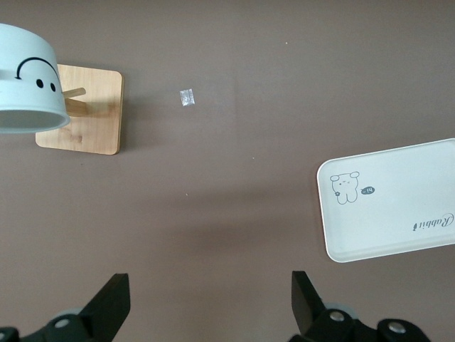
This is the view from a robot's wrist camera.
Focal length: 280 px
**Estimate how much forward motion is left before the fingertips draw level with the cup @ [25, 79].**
About 113 millimeters, forward only.

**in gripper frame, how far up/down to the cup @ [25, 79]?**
Move the gripper 145 millimeters up.

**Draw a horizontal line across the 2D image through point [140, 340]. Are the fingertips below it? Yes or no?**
No.

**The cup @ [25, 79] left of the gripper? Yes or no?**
yes

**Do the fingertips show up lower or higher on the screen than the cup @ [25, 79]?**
In the picture, the fingertips appear lower than the cup @ [25, 79].

